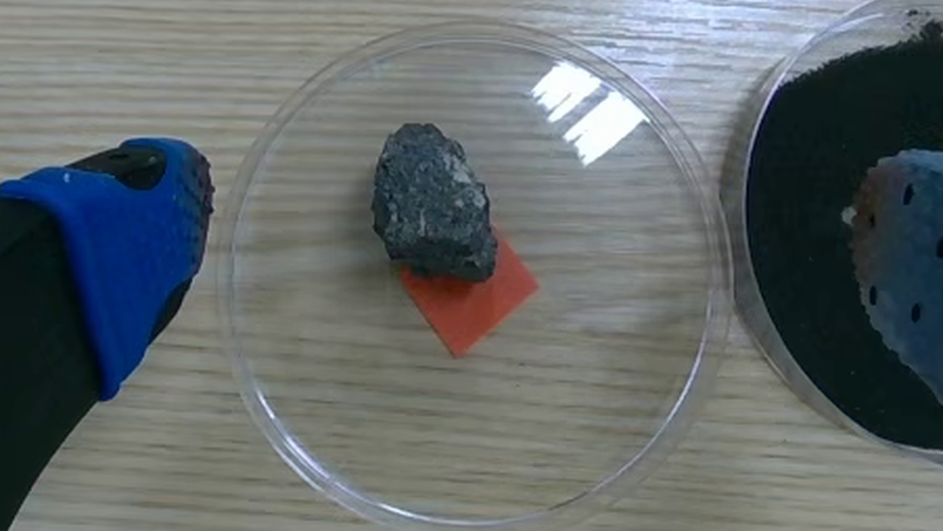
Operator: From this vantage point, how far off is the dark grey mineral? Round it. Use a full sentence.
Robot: By my estimate, the dark grey mineral is 14 cm from the camera.
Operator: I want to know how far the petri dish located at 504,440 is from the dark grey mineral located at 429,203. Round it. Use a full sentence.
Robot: The real-world distance between the petri dish located at 504,440 and the dark grey mineral located at 429,203 is approximately 5 cm.
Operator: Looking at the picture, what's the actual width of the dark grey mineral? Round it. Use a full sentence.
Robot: The breadth of the dark grey mineral is about 2 cm.
